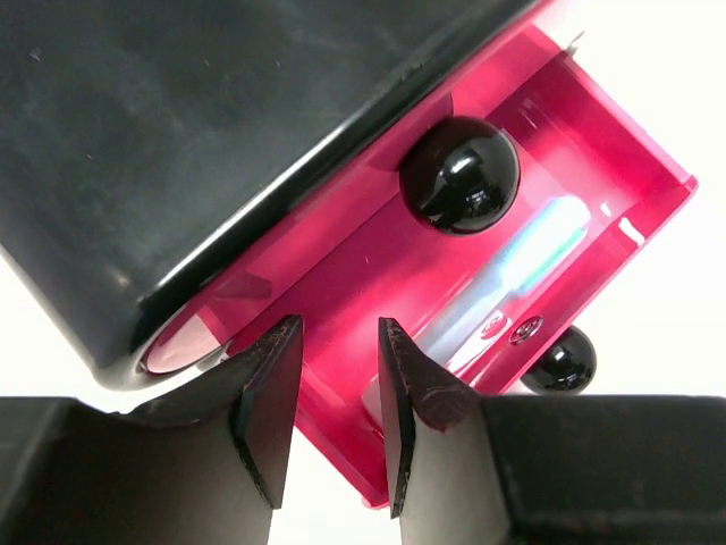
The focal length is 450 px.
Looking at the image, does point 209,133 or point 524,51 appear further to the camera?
point 524,51

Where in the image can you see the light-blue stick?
(528, 274)

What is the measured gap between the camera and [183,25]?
0.287ft

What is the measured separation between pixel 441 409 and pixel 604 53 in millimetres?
270

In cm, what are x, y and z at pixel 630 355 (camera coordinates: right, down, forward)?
(15.1, 4.3, 24.2)

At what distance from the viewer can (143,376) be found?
0.341 feet

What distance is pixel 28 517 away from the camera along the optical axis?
0.121 ft

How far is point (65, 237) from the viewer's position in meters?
0.085

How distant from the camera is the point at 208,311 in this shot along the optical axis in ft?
0.324

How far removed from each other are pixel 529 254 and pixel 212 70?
13.3cm

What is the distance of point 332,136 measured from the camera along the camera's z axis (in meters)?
0.084

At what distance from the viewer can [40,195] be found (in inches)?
3.37

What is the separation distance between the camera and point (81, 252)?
0.084m

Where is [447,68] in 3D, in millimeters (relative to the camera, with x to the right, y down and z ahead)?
(19, -42, 88)

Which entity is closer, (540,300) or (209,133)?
(209,133)

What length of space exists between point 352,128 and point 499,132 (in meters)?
0.044

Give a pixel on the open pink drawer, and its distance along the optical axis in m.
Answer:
(590, 126), 0.181 m

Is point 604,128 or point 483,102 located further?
point 604,128

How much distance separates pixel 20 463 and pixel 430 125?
0.097 m
